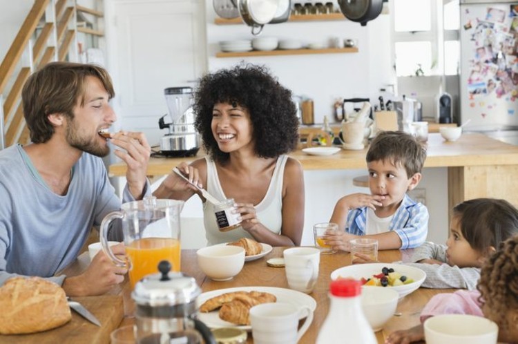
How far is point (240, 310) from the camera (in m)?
1.331
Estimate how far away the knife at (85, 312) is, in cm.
136.3
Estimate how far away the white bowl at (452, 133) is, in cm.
417.6
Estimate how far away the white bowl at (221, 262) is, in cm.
167.4
